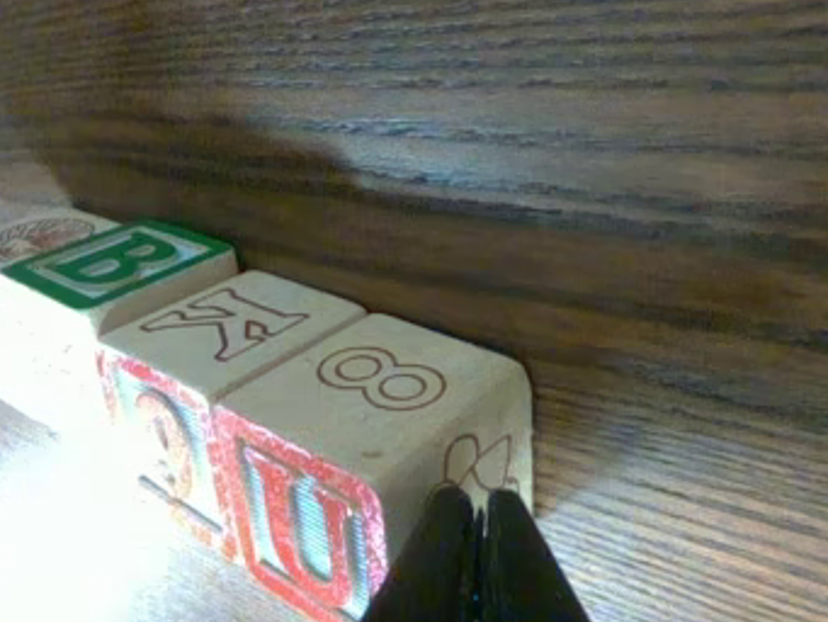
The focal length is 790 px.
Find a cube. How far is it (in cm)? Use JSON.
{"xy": [389, 414], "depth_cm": 9.9}
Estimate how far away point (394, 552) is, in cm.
9.0
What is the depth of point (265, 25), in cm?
11.9
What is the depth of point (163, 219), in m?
0.154
